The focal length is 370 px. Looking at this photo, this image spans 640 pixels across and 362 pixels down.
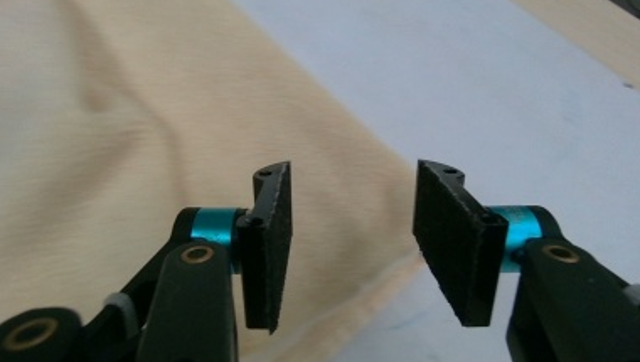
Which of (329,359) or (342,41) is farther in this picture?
(342,41)

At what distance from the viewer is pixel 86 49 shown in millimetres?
189

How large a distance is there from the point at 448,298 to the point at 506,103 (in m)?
0.144

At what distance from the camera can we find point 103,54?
18.8 centimetres

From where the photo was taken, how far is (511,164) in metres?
0.180

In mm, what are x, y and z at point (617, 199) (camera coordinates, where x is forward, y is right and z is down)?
(177, 144, 9)

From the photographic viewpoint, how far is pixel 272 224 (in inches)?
3.07

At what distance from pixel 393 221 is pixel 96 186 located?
0.135 m

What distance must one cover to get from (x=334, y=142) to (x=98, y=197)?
11.1cm

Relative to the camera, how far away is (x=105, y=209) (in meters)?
0.160

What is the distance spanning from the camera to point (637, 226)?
0.567 ft

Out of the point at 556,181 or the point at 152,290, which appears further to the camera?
the point at 556,181

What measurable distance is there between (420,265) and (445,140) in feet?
0.211

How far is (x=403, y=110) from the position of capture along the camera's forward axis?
18.7 cm

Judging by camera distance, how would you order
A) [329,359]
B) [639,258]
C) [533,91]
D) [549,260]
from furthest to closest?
[533,91]
[639,258]
[329,359]
[549,260]

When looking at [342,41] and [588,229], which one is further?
[342,41]

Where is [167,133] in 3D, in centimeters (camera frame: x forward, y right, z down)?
(17.5, -7.3, -2.3)

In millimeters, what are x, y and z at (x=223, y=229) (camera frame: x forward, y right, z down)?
(80, -21, 11)

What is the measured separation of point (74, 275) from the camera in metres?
0.150

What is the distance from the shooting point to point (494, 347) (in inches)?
5.88

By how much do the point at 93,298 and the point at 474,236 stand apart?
5.82 inches

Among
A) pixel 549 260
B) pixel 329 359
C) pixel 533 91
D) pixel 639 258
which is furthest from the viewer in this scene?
pixel 533 91

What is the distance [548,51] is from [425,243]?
0.572ft
